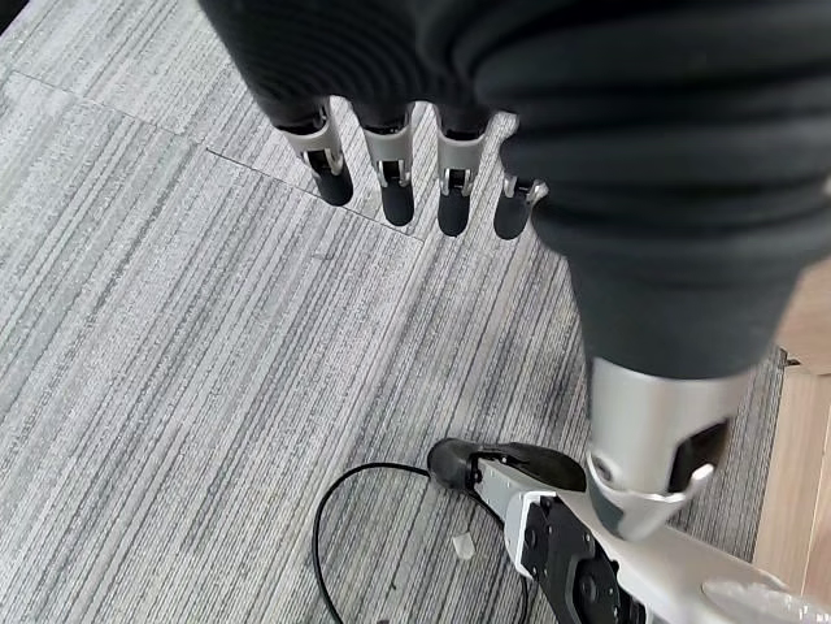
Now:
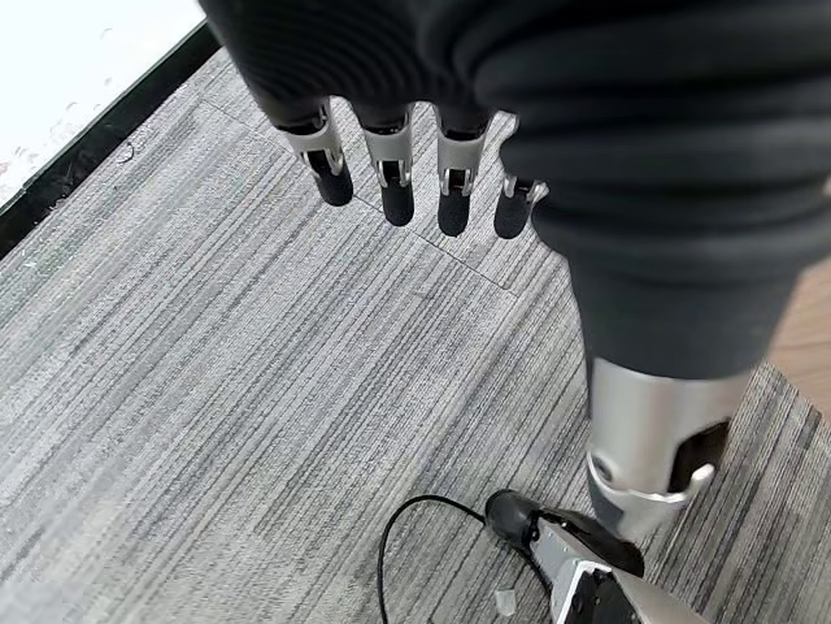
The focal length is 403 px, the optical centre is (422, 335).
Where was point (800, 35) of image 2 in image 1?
on the gripper
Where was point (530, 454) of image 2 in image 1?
[463, 397]
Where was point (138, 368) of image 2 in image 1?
[0, 400]
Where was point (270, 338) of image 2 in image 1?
[152, 336]
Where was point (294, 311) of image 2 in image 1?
[173, 299]
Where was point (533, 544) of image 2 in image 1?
[477, 486]
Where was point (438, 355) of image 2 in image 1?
[351, 318]
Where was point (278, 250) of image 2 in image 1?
[140, 232]
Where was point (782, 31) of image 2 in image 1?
on the gripper
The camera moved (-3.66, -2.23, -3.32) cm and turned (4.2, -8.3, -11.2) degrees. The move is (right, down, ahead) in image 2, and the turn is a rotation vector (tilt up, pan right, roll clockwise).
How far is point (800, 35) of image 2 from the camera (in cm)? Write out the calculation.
In image 1: it moves with the camera, so can't triangulate
Depth by eye ≈ 4.0 cm
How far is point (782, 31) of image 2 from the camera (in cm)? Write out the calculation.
In image 1: it moves with the camera, so can't triangulate
Depth by eye ≈ 4.0 cm
